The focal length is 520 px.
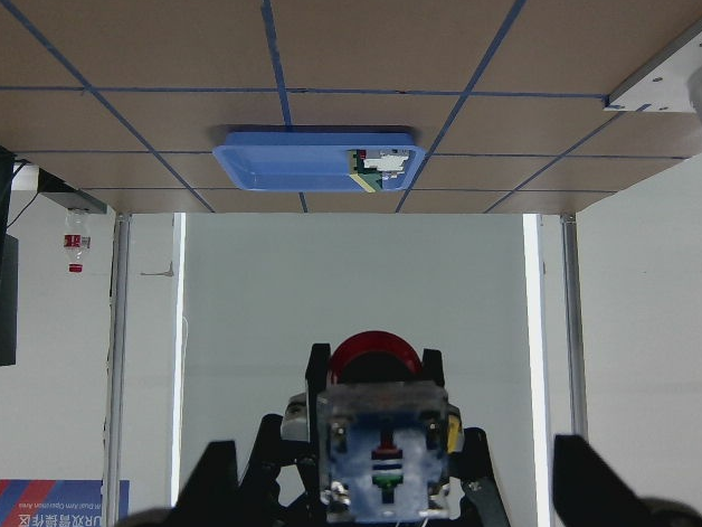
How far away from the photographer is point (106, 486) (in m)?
1.24

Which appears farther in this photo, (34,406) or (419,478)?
(34,406)

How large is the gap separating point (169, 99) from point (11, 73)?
178mm

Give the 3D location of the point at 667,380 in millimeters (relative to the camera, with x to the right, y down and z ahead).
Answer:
(1532, 568, 2500)

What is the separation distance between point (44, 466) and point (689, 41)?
2.79 meters

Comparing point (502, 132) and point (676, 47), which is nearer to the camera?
point (676, 47)

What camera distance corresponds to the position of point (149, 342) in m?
2.47

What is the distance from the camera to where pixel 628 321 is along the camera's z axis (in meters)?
2.52

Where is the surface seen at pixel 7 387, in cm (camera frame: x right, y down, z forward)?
(-159.0, 57.4, 240.1)

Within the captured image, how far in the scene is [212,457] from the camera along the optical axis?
5.30 inches

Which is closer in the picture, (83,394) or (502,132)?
(502,132)

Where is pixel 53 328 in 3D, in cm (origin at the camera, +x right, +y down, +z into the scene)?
(-139.7, 30.4, 244.0)

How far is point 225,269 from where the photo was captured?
2.51m

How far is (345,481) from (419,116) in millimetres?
683

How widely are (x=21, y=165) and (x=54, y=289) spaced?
1628 mm

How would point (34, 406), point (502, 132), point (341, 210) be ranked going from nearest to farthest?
point (502, 132) < point (341, 210) < point (34, 406)

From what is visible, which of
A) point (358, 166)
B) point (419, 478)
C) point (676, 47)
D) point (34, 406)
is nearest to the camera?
point (419, 478)

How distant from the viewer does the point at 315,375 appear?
0.663ft

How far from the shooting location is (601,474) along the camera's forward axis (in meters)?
0.12

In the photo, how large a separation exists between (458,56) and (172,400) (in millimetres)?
2263

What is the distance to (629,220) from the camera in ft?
8.43

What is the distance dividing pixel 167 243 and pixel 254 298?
0.50 m

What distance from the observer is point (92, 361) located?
2433 millimetres
